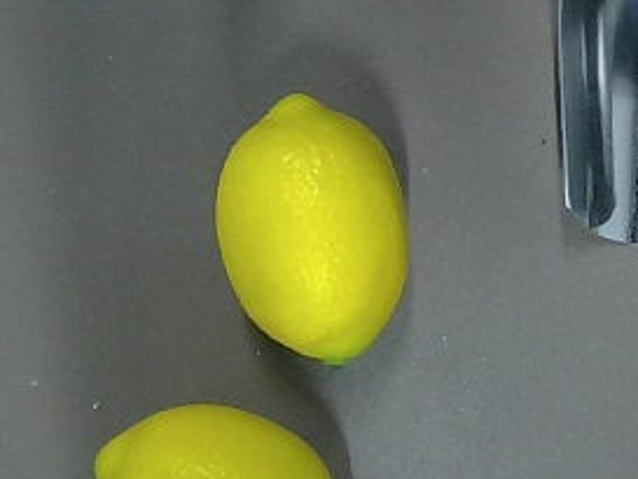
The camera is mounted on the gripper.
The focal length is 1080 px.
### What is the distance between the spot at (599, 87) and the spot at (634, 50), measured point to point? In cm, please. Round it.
2

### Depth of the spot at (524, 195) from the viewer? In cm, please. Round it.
40

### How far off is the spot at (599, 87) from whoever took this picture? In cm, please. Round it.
37

